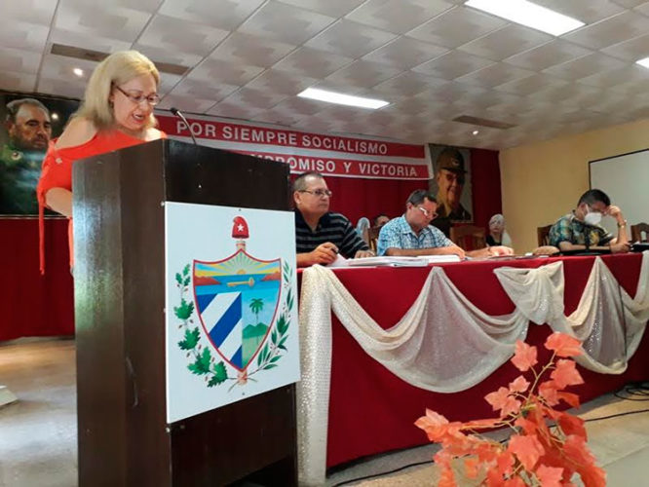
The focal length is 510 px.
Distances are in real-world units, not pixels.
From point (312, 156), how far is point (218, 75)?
2035 millimetres

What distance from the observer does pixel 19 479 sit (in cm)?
148

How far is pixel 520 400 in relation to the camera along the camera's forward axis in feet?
1.78

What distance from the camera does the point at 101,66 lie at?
3.61 feet

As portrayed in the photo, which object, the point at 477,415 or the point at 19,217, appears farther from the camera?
the point at 19,217

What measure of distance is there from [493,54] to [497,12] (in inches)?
28.2

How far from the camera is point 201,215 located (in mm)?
842

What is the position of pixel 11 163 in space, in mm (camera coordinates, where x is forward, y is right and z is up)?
(4371, -2704, 694)

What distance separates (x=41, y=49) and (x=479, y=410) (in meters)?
3.73

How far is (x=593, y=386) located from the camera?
7.52 ft

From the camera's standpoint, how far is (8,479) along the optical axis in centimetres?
148

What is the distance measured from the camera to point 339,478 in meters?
1.53

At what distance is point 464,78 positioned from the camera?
4629 millimetres

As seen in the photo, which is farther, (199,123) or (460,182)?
(460,182)

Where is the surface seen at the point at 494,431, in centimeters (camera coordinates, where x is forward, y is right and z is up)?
(189, 63, -70)

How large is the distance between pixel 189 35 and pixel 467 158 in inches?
199

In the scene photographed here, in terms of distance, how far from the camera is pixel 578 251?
2775 mm

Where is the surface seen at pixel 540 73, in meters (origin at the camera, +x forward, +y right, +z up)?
(4.58, 1.95, 1.54)

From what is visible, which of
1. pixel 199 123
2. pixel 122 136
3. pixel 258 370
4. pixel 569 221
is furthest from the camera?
pixel 199 123

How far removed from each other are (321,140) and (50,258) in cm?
325

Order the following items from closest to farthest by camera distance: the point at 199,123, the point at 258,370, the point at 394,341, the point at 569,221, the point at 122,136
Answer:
1. the point at 258,370
2. the point at 122,136
3. the point at 394,341
4. the point at 569,221
5. the point at 199,123

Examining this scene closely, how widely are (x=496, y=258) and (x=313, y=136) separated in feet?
14.2

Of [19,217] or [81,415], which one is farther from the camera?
[19,217]
